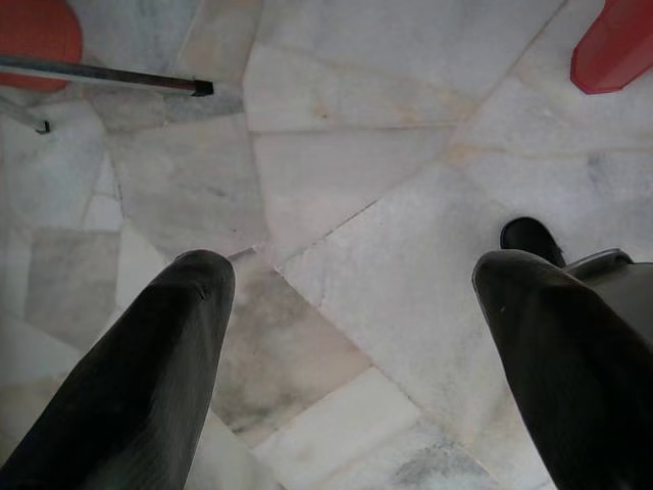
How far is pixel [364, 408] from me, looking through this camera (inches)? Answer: Close to 27.0 inches.
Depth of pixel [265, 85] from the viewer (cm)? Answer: Its depth is about 69.0 centimeters.
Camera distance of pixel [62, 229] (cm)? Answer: Pixel [62, 229] sits about 88.1 centimeters away.
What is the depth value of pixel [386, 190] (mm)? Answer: Close to 646 millimeters.
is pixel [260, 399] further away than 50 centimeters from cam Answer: yes
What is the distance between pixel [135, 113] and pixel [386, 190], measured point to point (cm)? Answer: Straight line: 51.3 centimeters.
